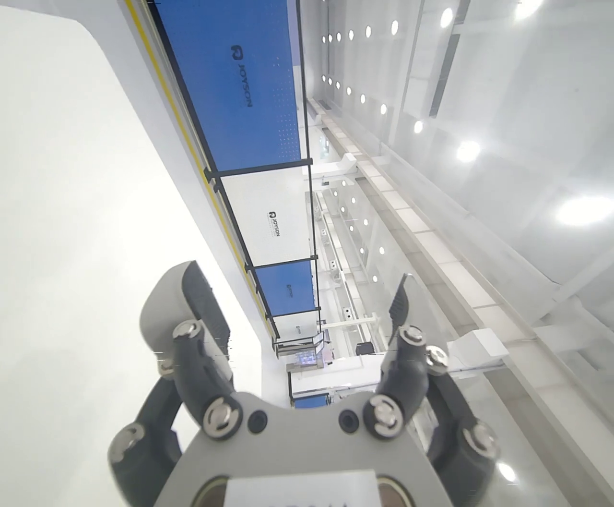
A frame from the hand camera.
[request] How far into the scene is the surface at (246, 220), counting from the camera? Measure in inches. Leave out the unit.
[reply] 88.1
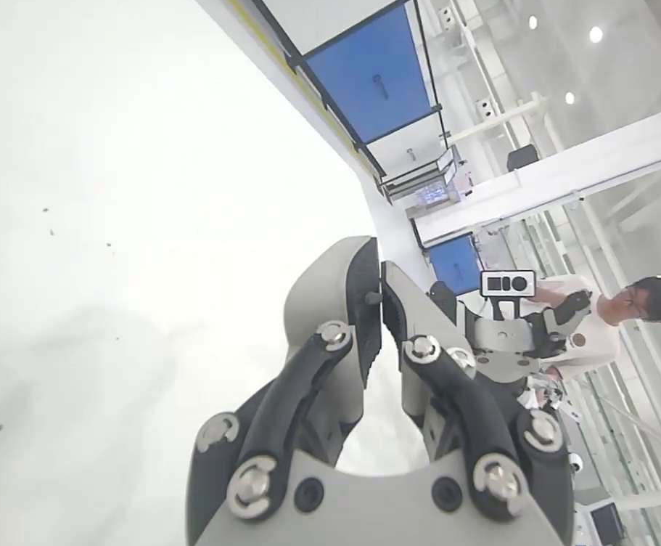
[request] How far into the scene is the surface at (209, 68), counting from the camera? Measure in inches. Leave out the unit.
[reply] 13.2
